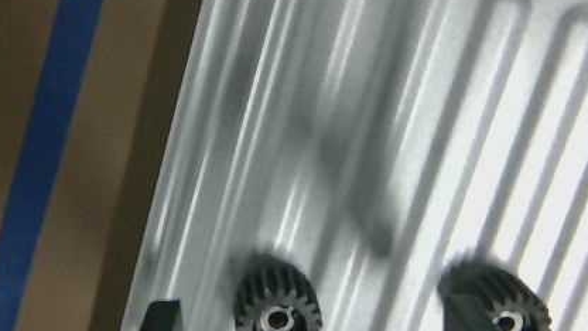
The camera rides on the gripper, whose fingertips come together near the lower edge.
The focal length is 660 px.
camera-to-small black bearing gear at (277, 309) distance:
16 cm.
